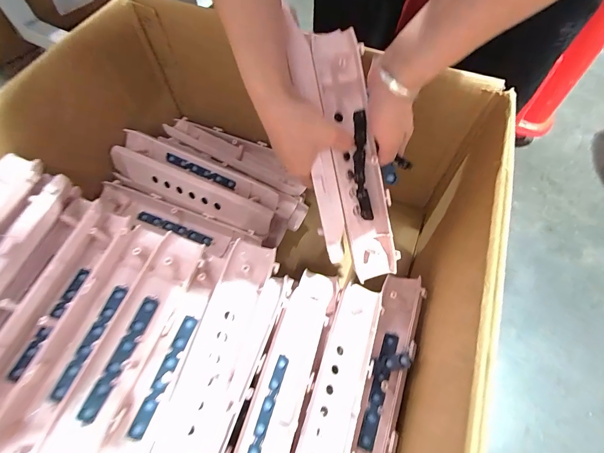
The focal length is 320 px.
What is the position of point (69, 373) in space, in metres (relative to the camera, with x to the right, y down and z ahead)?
(-0.249, 0.158, 0.348)

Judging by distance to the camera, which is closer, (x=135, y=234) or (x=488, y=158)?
(x=488, y=158)

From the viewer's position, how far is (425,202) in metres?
0.582

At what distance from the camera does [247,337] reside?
14.31 inches

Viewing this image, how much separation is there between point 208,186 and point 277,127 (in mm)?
200

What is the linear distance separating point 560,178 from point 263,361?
71.3 centimetres

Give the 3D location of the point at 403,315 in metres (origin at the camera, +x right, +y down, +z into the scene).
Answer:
(0.127, 0.113, 0.408)

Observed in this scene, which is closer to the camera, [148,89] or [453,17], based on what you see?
[453,17]

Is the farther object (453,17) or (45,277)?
(45,277)

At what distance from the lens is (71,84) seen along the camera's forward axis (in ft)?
1.407

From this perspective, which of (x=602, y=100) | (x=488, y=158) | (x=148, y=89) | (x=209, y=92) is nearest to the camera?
(x=488, y=158)

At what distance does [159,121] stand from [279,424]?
1.721ft

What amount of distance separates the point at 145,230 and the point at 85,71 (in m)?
0.240

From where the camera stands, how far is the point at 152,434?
0.325 metres

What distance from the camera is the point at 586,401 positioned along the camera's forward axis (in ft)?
1.606

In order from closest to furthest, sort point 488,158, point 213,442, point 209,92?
1. point 213,442
2. point 488,158
3. point 209,92

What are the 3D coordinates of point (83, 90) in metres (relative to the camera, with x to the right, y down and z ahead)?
(-0.302, -0.188, 0.448)

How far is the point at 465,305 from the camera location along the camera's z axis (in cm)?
29.6

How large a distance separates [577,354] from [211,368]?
1.869ft

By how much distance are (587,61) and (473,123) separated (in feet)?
1.263

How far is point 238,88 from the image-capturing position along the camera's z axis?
0.729 metres

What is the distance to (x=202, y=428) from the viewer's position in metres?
0.325

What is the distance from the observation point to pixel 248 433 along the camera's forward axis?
32.3cm
